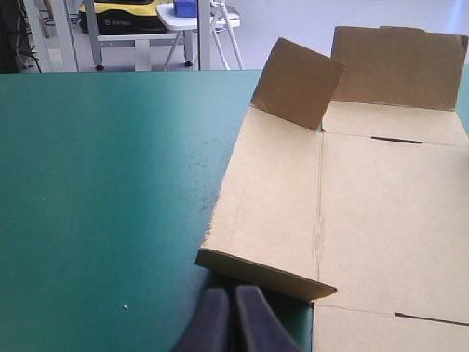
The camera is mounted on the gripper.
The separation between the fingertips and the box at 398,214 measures 37.2 cm.
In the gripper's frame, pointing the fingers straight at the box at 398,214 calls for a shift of 16.9 cm to the right and 10.1 cm down.
